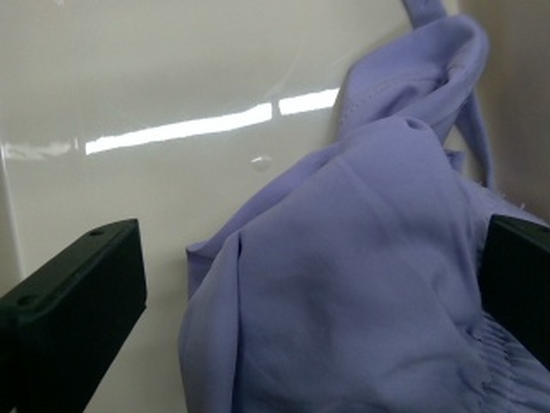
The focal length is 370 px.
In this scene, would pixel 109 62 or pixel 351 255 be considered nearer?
pixel 351 255

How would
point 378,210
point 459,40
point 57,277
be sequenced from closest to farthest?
point 57,277 → point 378,210 → point 459,40

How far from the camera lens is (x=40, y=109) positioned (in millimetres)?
135

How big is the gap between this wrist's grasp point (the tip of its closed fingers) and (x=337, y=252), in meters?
0.032

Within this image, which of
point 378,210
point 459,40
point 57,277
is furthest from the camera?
point 459,40

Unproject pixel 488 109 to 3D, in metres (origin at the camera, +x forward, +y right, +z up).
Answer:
(0.148, 0.087, 0.039)

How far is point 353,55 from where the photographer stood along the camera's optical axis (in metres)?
0.144

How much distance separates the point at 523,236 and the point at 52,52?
0.158 m

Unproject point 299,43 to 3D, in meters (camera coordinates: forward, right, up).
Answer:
(0.143, 0.010, 0.063)

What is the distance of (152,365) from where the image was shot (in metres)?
0.137

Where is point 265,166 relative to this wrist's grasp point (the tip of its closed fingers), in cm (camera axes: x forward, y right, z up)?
(2.8, -1.5, 2.3)

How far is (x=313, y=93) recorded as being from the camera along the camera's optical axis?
14.3 cm

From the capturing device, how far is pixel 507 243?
0.266 ft

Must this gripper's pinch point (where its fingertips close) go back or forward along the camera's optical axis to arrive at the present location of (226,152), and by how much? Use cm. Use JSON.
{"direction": "forward", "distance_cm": 2.7}

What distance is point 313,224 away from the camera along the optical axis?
83mm

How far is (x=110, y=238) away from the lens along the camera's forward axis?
0.254 feet

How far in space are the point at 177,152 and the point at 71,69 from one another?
49 millimetres

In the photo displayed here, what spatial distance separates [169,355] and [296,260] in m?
0.083

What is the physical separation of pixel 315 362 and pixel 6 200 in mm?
123

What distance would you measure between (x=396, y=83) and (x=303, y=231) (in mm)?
82

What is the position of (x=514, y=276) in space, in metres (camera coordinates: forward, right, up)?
(0.078, 0.051, -0.015)

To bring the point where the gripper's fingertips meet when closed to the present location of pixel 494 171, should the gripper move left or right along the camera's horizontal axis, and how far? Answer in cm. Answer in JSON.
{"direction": "right", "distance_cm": 7.9}

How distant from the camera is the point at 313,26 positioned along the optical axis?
0.472 feet

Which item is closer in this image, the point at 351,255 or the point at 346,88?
the point at 351,255

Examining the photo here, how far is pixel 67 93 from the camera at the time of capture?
13.6 centimetres

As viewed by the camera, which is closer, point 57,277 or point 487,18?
point 57,277

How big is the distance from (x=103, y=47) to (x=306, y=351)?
128 millimetres
